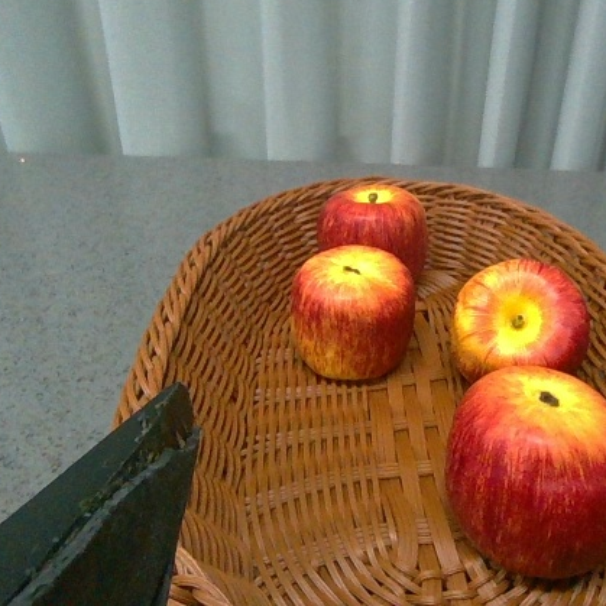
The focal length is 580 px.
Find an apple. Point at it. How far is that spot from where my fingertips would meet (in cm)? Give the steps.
Where the fingertips would meet: at (421, 389), depth ~ 10.2 cm
Apple: at (540, 454), depth ~ 19.0 cm
Forward = object depth - fingertip depth = 19.0 - 10.2 = 8.8 cm
Right of the fingertips ~ 4.7 cm
Down from the fingertips ~ 4.0 cm
Straight-line distance = sqrt(forward**2 + right**2 + down**2) = sqrt(8.8**2 + 4.7**2 + 4.0**2) = 10.7 cm
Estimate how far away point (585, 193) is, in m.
0.603
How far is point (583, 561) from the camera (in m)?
0.195
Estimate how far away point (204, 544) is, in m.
0.194
